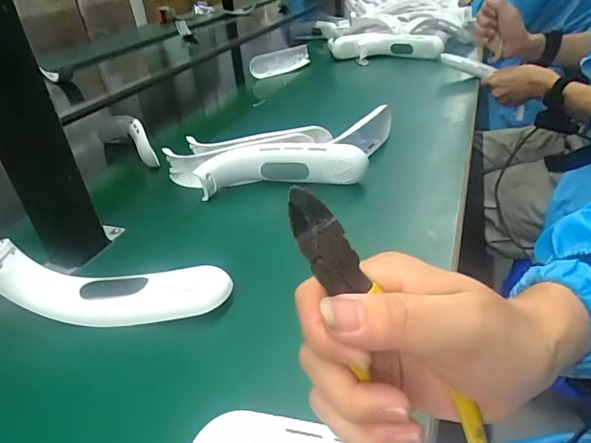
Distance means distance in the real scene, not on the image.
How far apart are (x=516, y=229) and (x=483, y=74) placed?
0.32m

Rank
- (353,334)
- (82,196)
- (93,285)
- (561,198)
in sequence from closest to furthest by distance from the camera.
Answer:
(353,334), (93,285), (82,196), (561,198)

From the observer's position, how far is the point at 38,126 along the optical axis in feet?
1.26

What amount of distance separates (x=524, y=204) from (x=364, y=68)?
1.536ft

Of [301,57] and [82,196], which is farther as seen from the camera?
[301,57]

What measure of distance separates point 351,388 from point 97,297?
0.27 metres

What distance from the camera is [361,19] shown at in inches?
47.87

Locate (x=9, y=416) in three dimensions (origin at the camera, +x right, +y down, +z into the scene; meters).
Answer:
(-0.218, 0.149, 0.337)

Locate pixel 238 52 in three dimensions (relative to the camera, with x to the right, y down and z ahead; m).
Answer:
(-0.282, -0.833, 2.176)

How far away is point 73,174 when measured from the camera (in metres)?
0.41

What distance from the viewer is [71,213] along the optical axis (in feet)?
1.41

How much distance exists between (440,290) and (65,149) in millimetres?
360

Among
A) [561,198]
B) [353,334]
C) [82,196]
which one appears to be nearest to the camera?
[353,334]

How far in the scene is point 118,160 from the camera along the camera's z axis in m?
0.82

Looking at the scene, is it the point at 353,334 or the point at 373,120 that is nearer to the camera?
the point at 353,334

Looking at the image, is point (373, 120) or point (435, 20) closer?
point (373, 120)

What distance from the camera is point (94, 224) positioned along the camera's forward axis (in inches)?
17.72

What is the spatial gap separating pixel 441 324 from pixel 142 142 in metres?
0.58

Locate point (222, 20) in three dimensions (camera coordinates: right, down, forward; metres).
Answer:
(-0.424, -1.168, 2.568)

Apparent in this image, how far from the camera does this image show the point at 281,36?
216.8 cm

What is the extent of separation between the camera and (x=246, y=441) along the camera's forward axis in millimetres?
251

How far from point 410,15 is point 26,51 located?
996 mm

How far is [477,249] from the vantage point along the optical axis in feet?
3.33
